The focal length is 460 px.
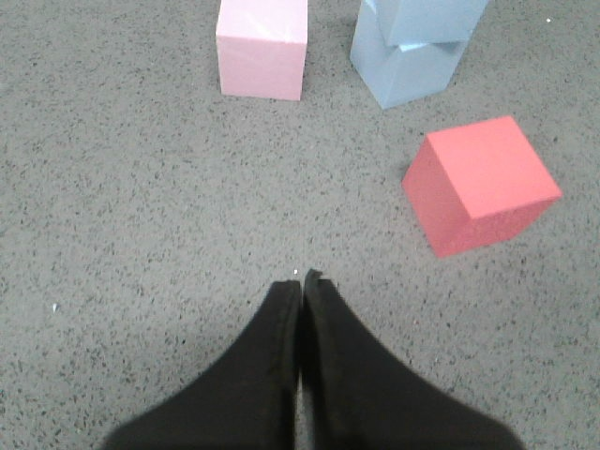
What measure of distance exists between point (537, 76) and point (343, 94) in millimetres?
173

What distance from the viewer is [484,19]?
0.432 m

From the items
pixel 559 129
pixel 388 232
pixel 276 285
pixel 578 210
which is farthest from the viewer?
pixel 559 129

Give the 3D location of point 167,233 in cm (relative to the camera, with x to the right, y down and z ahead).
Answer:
(-8.8, 2.0, 30.3)

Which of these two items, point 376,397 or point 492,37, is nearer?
point 376,397

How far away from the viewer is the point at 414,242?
0.312 m

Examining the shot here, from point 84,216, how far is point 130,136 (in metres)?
0.069

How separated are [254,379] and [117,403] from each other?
21.7 centimetres

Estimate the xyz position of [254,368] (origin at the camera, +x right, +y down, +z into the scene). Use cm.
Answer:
(-0.8, 2.7, 7.6)

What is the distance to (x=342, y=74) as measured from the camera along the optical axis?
1.257 ft

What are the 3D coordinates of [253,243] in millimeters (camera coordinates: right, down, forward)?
(-31, 26, 304)

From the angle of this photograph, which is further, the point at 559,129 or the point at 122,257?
the point at 559,129

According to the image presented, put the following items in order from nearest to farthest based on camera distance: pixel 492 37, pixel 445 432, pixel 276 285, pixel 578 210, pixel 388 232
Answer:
pixel 445 432 → pixel 276 285 → pixel 388 232 → pixel 578 210 → pixel 492 37

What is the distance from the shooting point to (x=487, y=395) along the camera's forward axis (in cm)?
26.7

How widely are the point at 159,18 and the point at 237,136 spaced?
5.65 inches

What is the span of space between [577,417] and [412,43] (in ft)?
0.826

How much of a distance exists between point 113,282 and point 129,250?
0.022m

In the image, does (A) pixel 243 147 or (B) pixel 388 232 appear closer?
(B) pixel 388 232

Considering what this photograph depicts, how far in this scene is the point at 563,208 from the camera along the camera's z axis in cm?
33.5

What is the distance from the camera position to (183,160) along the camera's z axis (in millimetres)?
331

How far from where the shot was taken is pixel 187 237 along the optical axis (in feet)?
0.992

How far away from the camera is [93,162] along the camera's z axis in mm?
325

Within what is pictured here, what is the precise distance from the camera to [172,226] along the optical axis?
306 mm
